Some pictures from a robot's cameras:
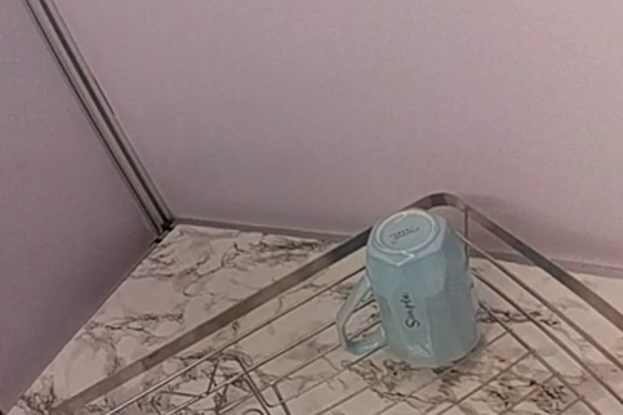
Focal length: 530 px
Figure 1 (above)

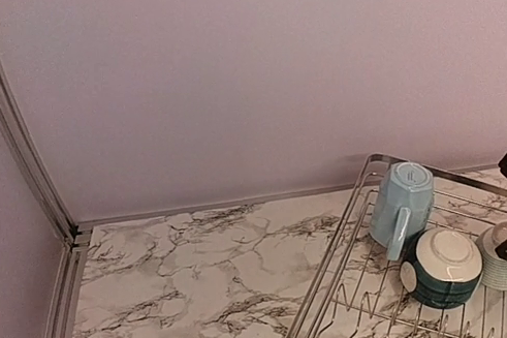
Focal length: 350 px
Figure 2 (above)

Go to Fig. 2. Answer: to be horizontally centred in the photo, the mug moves left.
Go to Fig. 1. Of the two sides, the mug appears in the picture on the right.
